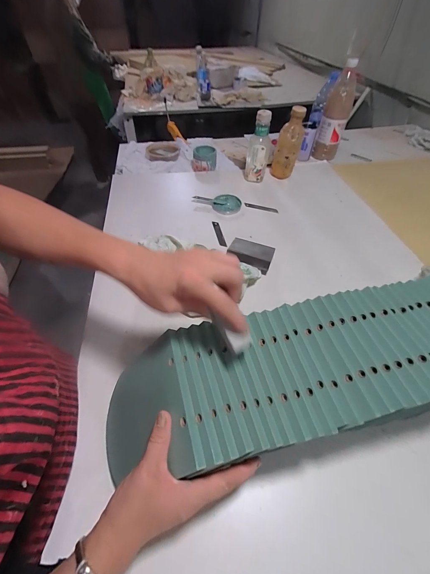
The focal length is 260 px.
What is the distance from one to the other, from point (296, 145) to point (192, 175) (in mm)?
328

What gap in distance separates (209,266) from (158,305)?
0.067 metres

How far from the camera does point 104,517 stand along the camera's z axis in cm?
26.5

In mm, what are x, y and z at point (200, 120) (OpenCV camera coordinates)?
(-84, -940, 1353)

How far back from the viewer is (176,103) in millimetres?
1311

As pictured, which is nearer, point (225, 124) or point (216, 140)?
point (216, 140)

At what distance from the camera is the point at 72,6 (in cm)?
130.0

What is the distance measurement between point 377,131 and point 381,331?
119.7 cm

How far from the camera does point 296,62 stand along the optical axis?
193.4cm

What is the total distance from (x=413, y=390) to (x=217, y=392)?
21.4 centimetres

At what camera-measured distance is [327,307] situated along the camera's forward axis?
0.362 meters

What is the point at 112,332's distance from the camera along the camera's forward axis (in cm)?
48.9

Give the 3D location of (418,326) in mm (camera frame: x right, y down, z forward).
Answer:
(260, 47, 355)

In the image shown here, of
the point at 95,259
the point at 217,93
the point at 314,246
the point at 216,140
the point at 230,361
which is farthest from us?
the point at 217,93

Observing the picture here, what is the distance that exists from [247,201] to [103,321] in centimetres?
49.3

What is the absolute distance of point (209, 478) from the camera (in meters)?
0.288

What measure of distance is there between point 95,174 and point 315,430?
2.587 metres

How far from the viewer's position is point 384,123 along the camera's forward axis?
124.6 cm

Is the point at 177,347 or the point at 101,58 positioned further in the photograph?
the point at 101,58

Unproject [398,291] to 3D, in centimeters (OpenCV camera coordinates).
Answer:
(26.0, 0.2, 38.4)

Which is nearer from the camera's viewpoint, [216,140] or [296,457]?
[296,457]

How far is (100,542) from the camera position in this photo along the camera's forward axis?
0.254 metres

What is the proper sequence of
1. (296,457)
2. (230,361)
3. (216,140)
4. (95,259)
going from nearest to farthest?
(95,259)
(230,361)
(296,457)
(216,140)
